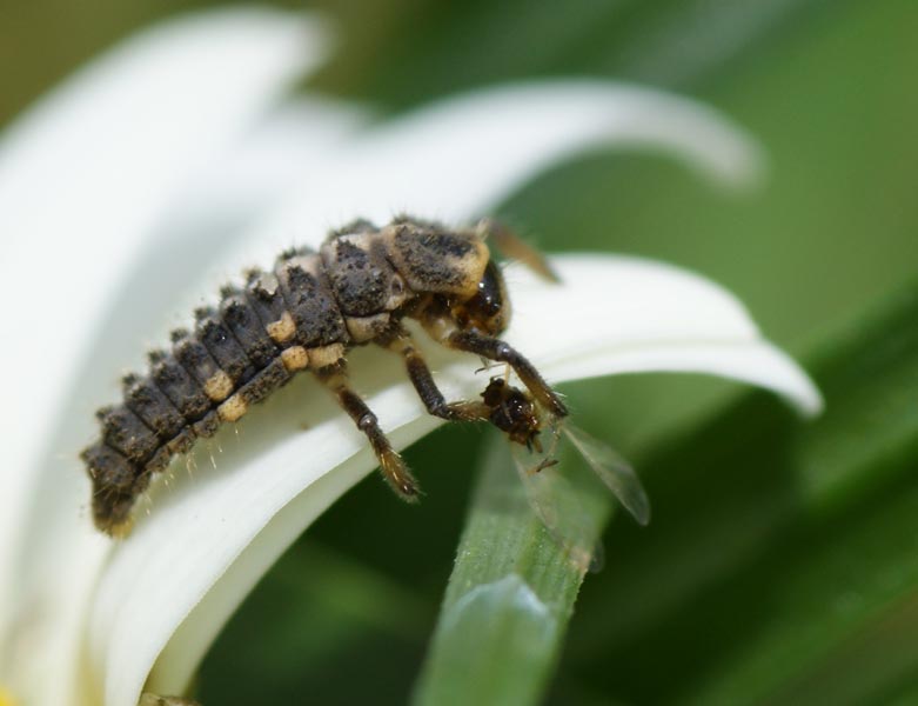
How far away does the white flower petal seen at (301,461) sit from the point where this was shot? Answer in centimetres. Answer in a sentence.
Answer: The white flower petal seen at (301,461) is at a depth of 3 centimetres.
